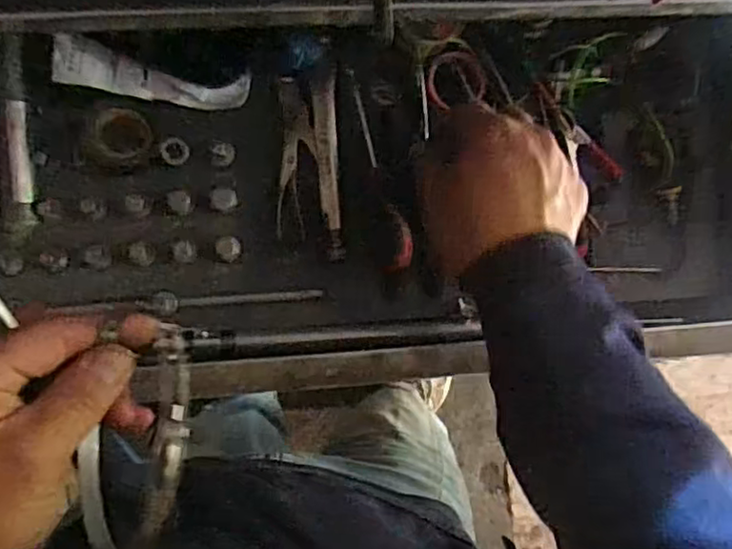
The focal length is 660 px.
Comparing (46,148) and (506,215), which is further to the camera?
(46,148)

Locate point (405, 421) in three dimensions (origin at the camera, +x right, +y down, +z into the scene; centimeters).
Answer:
(4.5, 16.9, 76.1)

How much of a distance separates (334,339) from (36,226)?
22.2 centimetres

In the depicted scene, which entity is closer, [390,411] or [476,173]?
[476,173]

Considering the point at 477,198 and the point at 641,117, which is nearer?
the point at 477,198

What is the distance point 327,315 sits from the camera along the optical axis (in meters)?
0.50

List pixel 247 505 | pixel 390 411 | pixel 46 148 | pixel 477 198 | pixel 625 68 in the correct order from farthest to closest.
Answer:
pixel 390 411 > pixel 625 68 > pixel 46 148 > pixel 477 198 > pixel 247 505

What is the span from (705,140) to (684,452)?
0.30 m

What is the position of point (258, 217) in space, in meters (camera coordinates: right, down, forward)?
(-0.079, -0.041, 0.486)

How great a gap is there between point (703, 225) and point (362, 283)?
27.5 cm

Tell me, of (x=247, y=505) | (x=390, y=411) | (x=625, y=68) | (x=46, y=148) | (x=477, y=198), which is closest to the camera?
(x=247, y=505)

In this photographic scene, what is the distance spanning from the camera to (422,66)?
485 millimetres

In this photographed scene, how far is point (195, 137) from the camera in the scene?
46.7cm

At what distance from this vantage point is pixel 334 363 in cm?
47.0

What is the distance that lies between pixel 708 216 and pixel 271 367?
1.182 feet

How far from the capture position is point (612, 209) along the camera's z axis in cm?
52.2

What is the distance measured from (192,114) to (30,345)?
0.767 ft

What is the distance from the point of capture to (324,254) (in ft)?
1.64

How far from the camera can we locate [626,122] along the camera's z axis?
518mm

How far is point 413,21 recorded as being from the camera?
0.48m

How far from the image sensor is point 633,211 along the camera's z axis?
0.53 meters

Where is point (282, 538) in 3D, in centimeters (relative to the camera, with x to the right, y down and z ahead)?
(-4.0, 12.6, 31.4)

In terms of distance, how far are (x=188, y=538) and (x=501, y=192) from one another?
238mm
